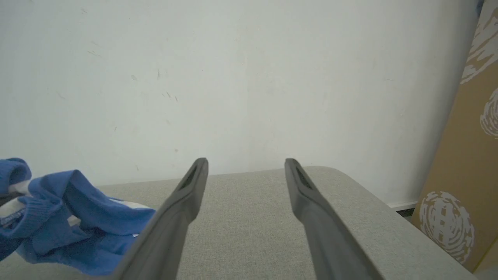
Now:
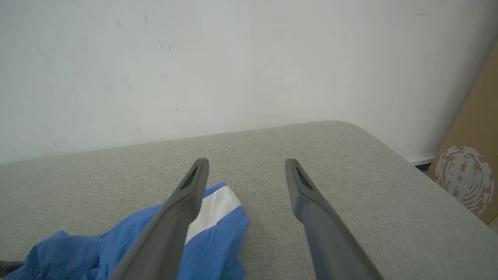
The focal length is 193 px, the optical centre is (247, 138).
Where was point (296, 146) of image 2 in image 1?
[285, 188]
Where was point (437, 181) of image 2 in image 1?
[422, 225]
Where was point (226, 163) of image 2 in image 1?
[221, 203]
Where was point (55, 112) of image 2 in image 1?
[57, 147]
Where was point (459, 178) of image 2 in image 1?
[441, 222]
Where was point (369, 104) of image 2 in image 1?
[351, 151]
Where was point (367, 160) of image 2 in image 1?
[350, 203]
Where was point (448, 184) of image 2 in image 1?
[432, 229]
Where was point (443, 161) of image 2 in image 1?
[425, 205]
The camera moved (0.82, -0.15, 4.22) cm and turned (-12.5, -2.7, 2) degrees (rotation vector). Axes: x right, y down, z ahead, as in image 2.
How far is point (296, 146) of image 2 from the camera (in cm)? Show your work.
Same point in image 1: (285, 188)
Lens distortion: small
With the camera's turn undone = (285, 188) rotated by (12.5, 2.7, -2) degrees = (294, 144)
Parallax in x = 294 − 296 = -2 px, too small to triangulate
Depth ≈ 39.3 cm
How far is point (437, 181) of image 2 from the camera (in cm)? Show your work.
Same point in image 1: (422, 225)
Lens distortion: too large to triangulate
Depth ≈ 65.4 cm
